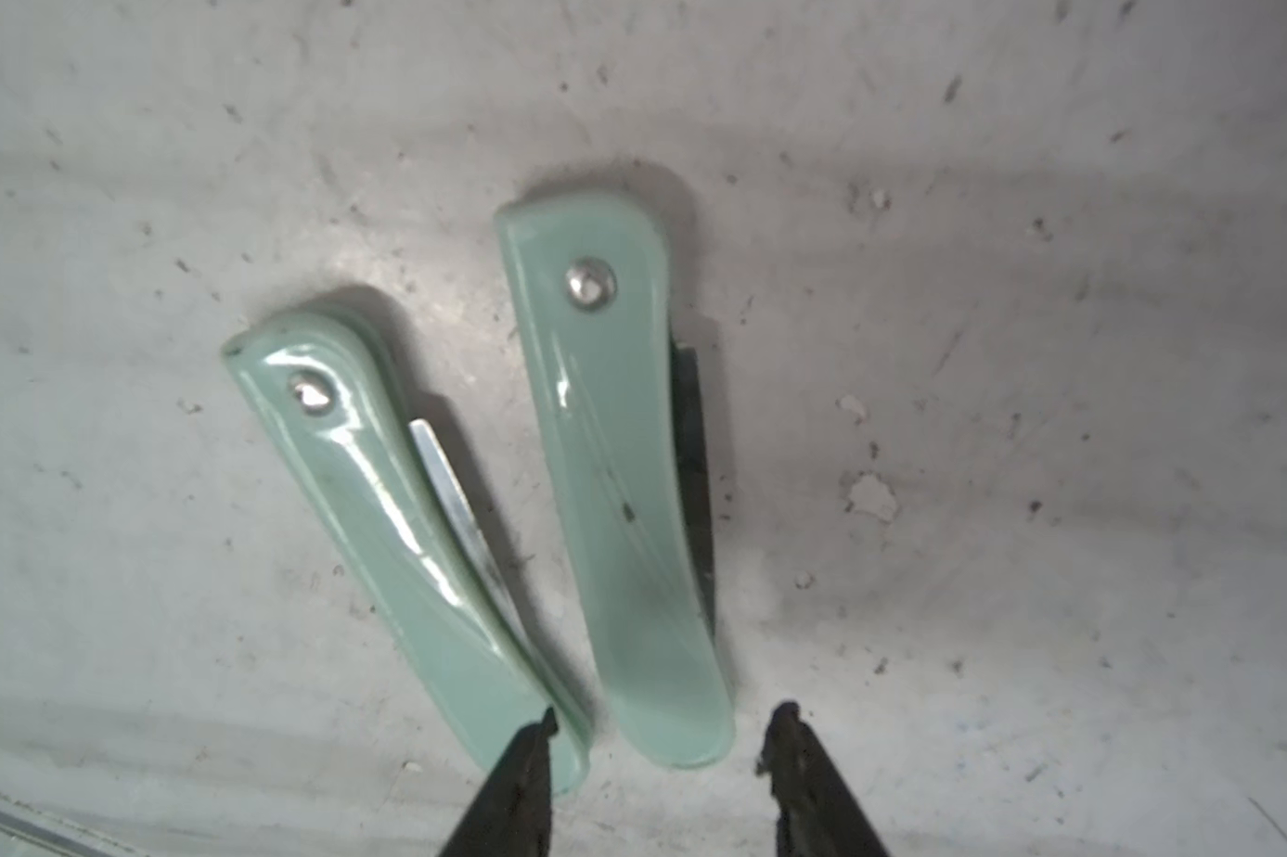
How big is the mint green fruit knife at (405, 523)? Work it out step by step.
True size ≈ 9.5 cm
Edge pixels: (280, 315), (566, 791)
Size in pixels = √((566 - 280)² + (791 - 315)²) = 555 px
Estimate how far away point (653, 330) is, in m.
0.085
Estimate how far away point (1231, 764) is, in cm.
11.3
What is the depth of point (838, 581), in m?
0.106
